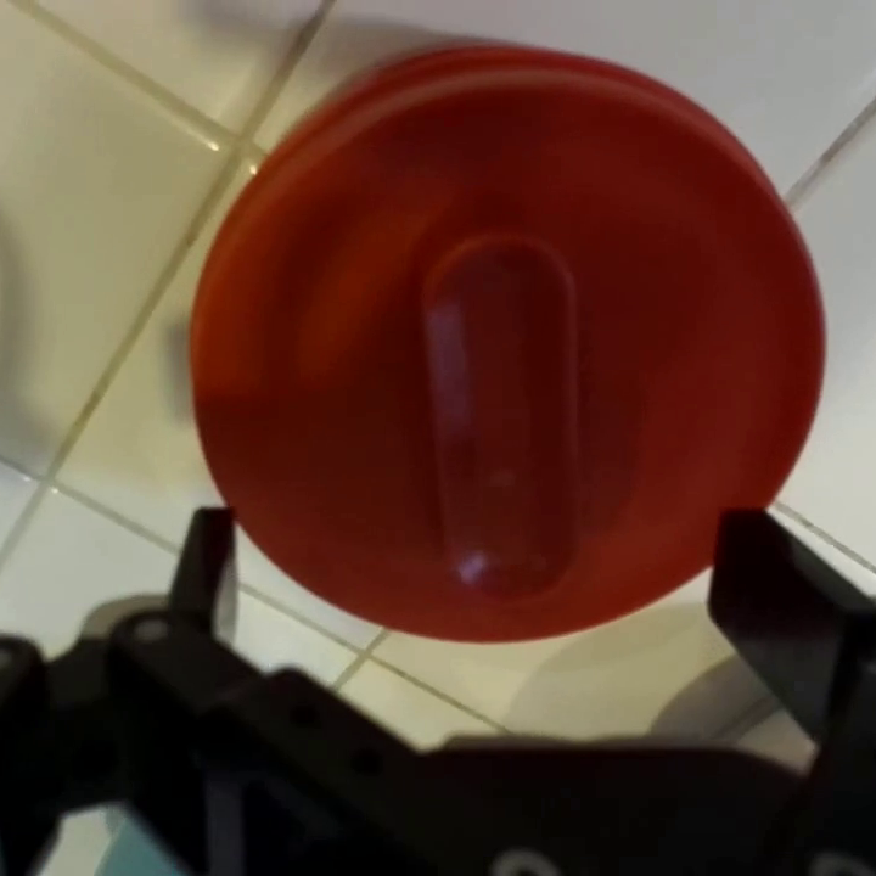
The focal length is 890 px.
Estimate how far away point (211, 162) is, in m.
0.210
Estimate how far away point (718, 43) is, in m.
0.190
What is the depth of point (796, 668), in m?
0.134
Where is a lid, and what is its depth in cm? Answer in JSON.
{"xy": [505, 336], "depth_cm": 15.2}
